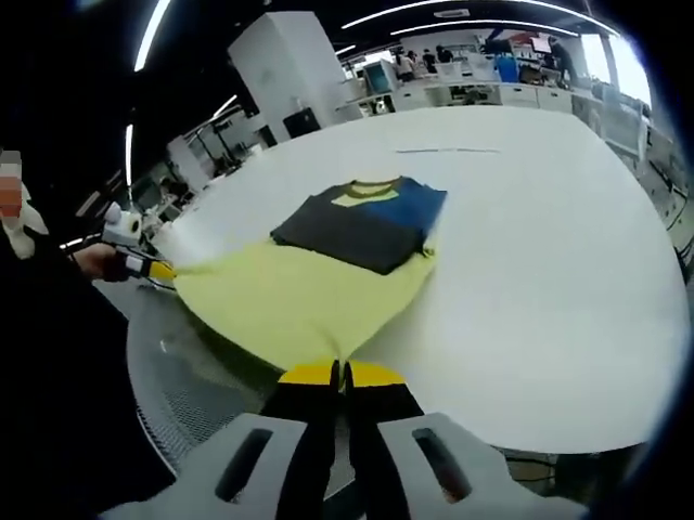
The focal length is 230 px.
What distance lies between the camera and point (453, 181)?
38.9cm

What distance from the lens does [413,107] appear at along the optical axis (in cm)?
196.0

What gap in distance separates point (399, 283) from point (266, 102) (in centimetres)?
358.8

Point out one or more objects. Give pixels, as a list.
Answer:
- white table (542, 271)

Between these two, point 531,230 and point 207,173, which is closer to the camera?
point 531,230

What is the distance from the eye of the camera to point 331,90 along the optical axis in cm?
256.4

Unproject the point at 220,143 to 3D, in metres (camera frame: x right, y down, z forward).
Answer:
(-3.393, -3.263, 5.129)

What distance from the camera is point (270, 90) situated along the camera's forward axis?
2473 millimetres

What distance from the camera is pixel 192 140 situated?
15.305 ft

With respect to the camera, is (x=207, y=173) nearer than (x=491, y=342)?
No

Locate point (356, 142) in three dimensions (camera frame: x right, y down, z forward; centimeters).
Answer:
(5.0, -44.9, 79.0)

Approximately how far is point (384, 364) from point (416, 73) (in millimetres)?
4889

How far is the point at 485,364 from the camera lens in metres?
0.168

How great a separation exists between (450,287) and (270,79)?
3.464 m

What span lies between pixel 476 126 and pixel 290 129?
104.84 inches

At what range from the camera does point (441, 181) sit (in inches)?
15.84

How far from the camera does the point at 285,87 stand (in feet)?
7.766

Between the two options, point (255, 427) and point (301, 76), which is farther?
point (301, 76)
